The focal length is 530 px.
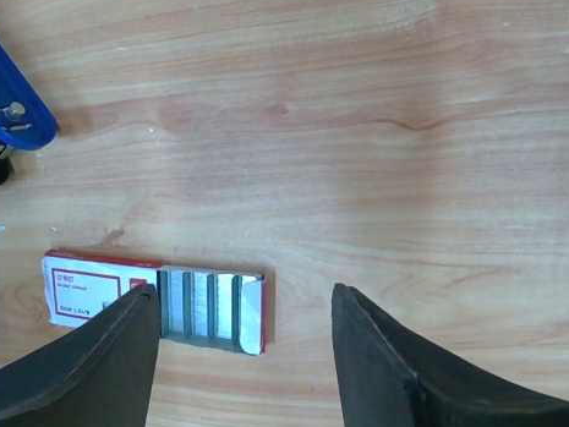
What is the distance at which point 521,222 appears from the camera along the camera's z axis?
8.61 inches

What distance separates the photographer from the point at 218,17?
0.233m

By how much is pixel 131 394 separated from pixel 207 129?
0.154 meters

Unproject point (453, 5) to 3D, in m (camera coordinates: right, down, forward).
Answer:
(0.064, -0.080, 0.210)

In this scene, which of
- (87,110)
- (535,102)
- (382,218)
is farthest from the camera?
(87,110)

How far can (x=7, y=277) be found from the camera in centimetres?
29.4

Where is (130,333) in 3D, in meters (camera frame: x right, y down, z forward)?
(-0.034, 0.026, 0.112)

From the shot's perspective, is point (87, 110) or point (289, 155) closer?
point (289, 155)

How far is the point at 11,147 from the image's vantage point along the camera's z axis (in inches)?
10.37

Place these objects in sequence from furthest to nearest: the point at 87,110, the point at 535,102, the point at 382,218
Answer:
the point at 87,110 → the point at 382,218 → the point at 535,102

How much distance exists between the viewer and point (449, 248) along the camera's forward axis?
8.96 inches

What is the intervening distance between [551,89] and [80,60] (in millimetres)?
209

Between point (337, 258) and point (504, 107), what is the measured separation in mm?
92

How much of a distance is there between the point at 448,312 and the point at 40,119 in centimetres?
21.7

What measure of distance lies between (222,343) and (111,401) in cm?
16.4

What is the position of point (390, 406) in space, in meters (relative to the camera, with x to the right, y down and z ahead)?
(0.017, 0.032, 0.087)

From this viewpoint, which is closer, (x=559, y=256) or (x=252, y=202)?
(x=559, y=256)

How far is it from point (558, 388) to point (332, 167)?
0.134 m

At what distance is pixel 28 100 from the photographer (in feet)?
0.852

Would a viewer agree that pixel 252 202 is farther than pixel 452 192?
Yes

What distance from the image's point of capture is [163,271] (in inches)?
10.10

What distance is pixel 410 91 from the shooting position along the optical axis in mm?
220

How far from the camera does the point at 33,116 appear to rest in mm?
257
